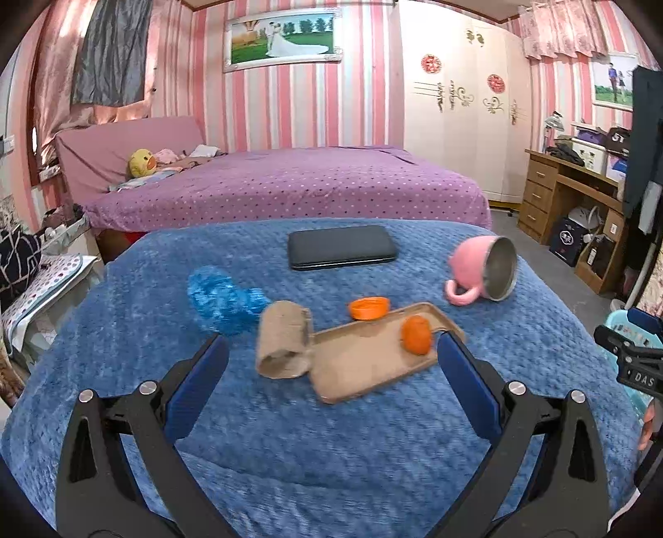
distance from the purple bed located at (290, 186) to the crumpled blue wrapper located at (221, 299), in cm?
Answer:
81.0
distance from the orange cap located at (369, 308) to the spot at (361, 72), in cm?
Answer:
294.1
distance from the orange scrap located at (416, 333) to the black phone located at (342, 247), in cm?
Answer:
18.7
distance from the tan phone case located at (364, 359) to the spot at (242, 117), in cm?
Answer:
303.5
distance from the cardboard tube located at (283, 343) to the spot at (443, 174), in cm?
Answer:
113.6
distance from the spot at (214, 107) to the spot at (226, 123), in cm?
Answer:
26.6
